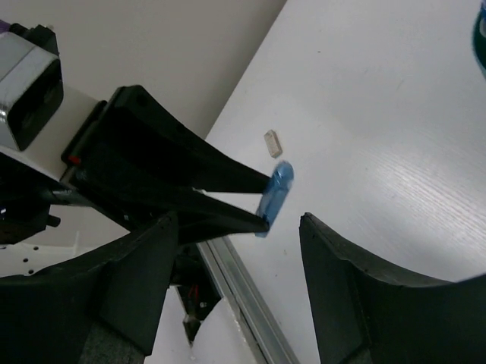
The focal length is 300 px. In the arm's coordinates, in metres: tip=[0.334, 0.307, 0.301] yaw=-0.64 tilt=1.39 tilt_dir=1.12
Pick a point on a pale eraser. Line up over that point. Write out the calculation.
Pale eraser: pixel (272, 142)
Where the gripper would land: (429, 271)
Gap right in the picture: about -0.208 m
Gap up in the picture: about 0.252 m
Picture right, in the arm's axes = (cos(yaw), sin(yaw)) = (cos(-0.64), sin(-0.64)) = (0.802, -0.597)
Picture up, in the arm's axes = (-sin(yaw), cos(yaw)) = (0.597, 0.802)
Move = gap right * picture right + gap up * picture up = -0.208 * (0.802, -0.597) + 0.252 * (0.597, 0.802) = (-0.016, 0.326) m
Goal = tip + move = (0.334, 0.307) + (-0.016, 0.326) = (0.318, 0.633) m
Length of the move = sqrt((-0.016)^2 + 0.326^2) = 0.326 m
Lined up to begin with (within 0.02 m)? 0.326 >= 0.02, so no
